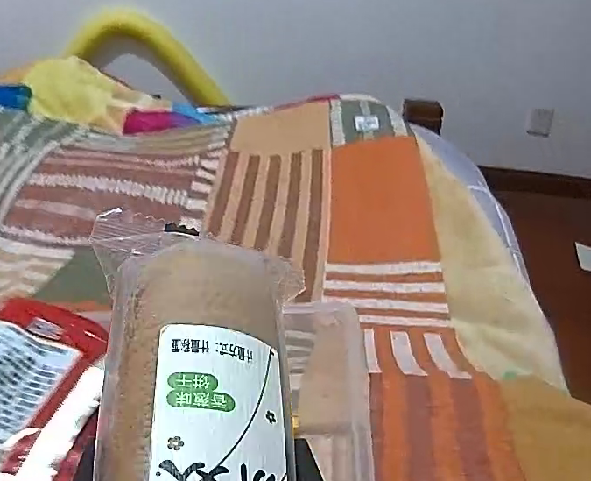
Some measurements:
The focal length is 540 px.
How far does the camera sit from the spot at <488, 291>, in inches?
~16.8 inches
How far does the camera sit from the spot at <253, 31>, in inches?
~55.6 inches
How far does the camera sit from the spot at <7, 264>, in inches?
~17.8 inches
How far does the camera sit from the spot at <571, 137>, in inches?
~63.9 inches
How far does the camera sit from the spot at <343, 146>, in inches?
~23.1 inches
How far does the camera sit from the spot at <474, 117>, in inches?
~62.5 inches
